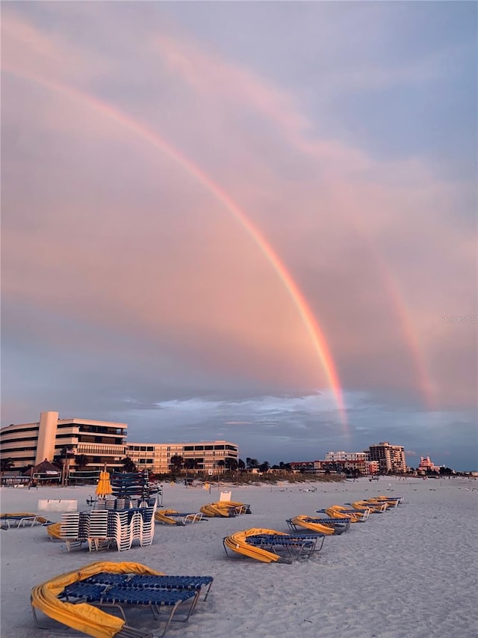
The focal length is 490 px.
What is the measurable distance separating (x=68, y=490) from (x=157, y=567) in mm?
34842

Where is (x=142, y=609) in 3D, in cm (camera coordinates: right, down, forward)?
(-133, 399, 678)

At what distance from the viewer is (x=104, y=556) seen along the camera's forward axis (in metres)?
10.8

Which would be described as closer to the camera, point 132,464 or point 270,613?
point 270,613

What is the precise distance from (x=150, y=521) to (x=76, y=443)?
71.9m

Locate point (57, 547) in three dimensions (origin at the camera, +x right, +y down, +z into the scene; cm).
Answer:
(-443, 559, 1205)

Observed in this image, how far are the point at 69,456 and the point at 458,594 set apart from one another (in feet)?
245

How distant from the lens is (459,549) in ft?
38.5

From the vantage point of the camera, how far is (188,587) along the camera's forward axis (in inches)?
255

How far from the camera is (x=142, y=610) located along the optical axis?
22.1 feet

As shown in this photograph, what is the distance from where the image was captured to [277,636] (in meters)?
5.72

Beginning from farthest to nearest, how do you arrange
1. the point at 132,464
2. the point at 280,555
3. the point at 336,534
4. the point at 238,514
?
the point at 132,464 > the point at 238,514 > the point at 336,534 > the point at 280,555

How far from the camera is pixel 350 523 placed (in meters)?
16.7

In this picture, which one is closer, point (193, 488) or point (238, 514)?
point (238, 514)

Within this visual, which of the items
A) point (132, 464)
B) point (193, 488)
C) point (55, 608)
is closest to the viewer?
point (55, 608)

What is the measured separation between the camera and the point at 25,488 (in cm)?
4300

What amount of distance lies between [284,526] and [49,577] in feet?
28.8

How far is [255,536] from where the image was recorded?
1089cm

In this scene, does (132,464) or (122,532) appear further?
(132,464)

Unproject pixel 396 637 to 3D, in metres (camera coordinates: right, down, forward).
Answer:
(1.82, 3.68, 5.71)

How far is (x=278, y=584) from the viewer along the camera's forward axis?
8.10 meters

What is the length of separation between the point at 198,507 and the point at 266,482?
3728cm

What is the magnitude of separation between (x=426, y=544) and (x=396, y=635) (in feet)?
24.7
